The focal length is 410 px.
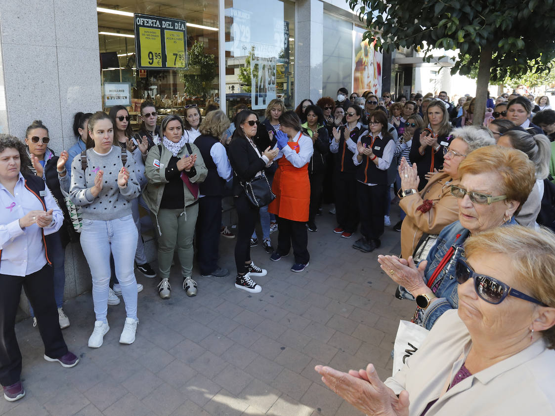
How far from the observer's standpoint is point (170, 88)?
22.3ft

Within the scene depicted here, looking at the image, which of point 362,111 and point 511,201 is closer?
point 511,201

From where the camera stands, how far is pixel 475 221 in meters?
2.28

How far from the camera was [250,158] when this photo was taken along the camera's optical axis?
16.1 ft

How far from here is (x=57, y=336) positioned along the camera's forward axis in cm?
348

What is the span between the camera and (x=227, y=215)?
23.5 feet

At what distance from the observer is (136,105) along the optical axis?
20.1ft

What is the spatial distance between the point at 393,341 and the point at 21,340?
357 cm

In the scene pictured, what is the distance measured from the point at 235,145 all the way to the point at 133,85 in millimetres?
2269

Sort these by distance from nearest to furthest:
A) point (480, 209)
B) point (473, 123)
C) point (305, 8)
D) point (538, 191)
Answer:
point (480, 209), point (538, 191), point (473, 123), point (305, 8)

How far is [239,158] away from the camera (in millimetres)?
4850

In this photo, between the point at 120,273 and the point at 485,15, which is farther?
the point at 485,15

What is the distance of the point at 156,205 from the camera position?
4.55 meters

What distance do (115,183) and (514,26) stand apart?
499 centimetres

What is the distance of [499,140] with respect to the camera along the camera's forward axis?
3307 millimetres

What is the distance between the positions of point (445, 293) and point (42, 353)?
136 inches

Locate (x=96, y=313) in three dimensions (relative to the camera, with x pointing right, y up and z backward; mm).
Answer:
(-1751, -1018, -3963)

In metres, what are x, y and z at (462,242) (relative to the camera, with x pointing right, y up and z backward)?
(1.08, -0.20, -2.39)

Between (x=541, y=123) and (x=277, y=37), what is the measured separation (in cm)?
544

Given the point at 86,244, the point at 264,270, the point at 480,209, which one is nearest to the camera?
the point at 480,209

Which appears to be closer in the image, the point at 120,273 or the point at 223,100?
the point at 120,273

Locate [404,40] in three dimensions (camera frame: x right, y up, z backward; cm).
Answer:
(167, 222, -544)

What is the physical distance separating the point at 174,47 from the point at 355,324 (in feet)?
16.9
